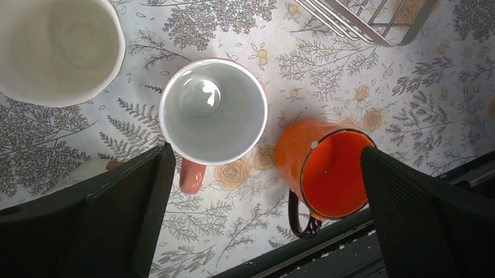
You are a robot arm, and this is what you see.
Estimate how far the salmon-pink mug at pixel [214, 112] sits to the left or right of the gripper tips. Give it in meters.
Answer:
left by 0.058 m
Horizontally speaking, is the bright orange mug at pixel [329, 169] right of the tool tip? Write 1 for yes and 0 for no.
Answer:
1
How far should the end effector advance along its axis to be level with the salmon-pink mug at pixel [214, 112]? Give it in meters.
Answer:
0.137 m
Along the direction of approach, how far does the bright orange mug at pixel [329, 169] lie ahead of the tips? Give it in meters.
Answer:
0.109 m
